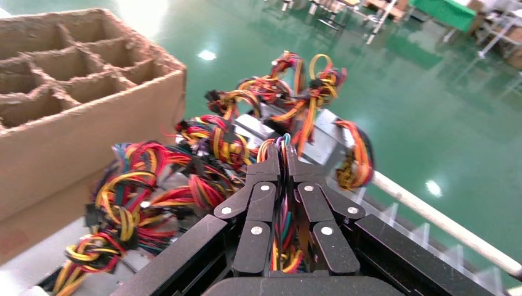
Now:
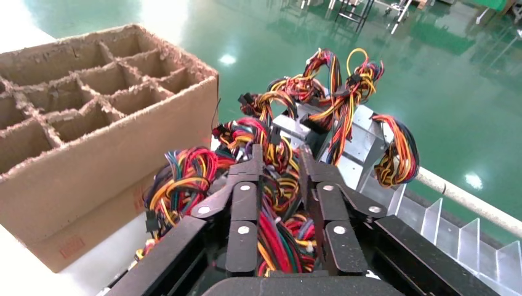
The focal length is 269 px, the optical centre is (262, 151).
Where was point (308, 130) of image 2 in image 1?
[271, 131]
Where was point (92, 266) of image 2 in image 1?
[34, 263]
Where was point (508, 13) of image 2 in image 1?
[471, 35]
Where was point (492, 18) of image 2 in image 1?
[458, 38]
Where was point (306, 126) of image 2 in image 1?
[269, 127]
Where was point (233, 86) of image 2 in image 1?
[208, 82]
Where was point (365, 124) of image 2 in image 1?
[328, 128]
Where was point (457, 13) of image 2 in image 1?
[428, 30]
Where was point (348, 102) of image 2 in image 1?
[309, 105]
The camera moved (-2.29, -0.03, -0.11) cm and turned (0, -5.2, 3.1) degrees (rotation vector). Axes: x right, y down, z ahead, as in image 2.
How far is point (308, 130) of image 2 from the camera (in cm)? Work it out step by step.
Same point in image 1: (271, 131)
Lens distortion: small
Corrected for the turn = (271, 131) rotated by (0, 5.2, -3.1) degrees = (294, 130)
Disparity in x = 294 − 308 = -14 px
Pixels from centre = 294 − 262 = 32 px
Depth = (focal length × move right − pixels from centre × move ahead) ÷ disparity = (269 × (-2.29) − 32 × (-0.11)) ÷ (-14) = (-616.01 − (-3.52)) ÷ (-14) = -612.49 ÷ (-14) = 43.7 cm
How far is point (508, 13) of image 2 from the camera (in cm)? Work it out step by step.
Same point in image 1: (471, 35)
Lens distortion: small
Corrected for the turn = (471, 35) rotated by (0, 5.2, -3.1) degrees = (506, 13)
Disparity in x = 506 − 508 = -2 px, too small to triangulate
Estimated depth ≈ 498.3 cm
